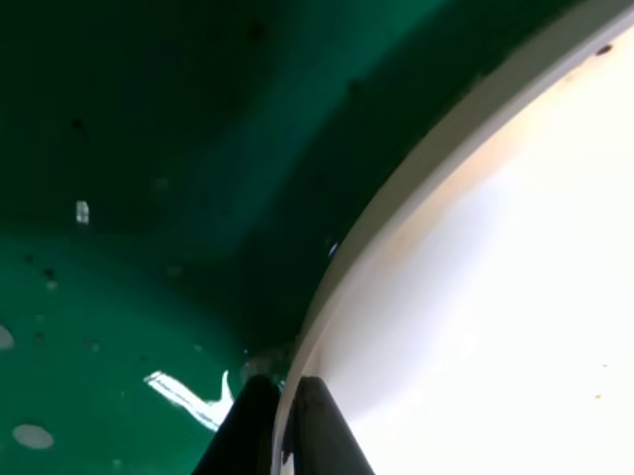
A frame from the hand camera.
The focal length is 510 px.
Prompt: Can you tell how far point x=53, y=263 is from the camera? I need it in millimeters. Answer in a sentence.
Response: Its depth is about 81mm.

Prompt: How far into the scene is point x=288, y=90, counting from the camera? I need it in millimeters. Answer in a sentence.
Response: The depth is 72mm.

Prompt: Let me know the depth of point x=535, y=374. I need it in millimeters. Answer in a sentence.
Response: It's roughly 112mm from the lens.

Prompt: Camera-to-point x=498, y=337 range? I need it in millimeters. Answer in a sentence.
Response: Its depth is about 103mm.

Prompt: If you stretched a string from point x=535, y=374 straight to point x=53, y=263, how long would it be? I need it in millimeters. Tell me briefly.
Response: Around 99mm, point to point.

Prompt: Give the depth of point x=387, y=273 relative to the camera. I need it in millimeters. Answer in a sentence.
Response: I'd estimate 88mm.

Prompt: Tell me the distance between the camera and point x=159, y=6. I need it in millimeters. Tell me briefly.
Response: 63mm or so.

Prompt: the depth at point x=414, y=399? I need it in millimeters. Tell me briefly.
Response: Maybe 110mm.

